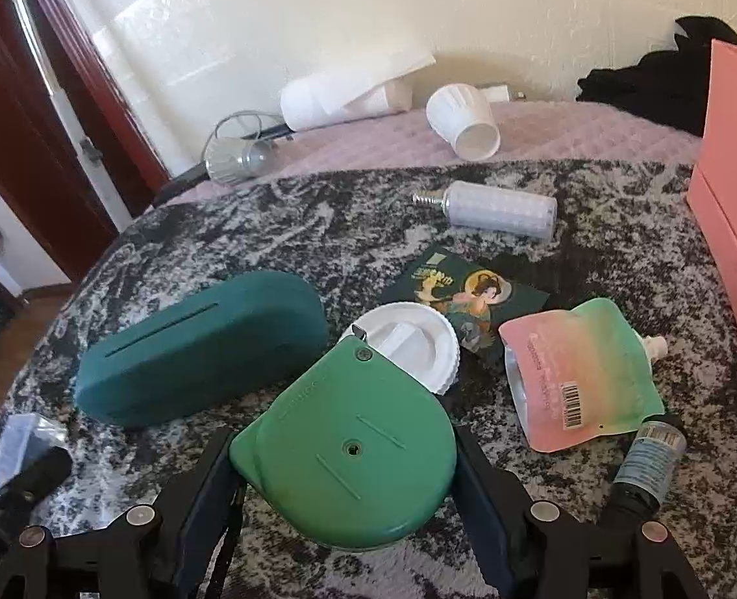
range to the point at (275, 251) (m):
0.305
green tape measure position in the image:
(352, 458)
teal case position in the image:
(202, 347)
white cylinder position in the image:
(501, 208)
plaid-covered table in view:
No.
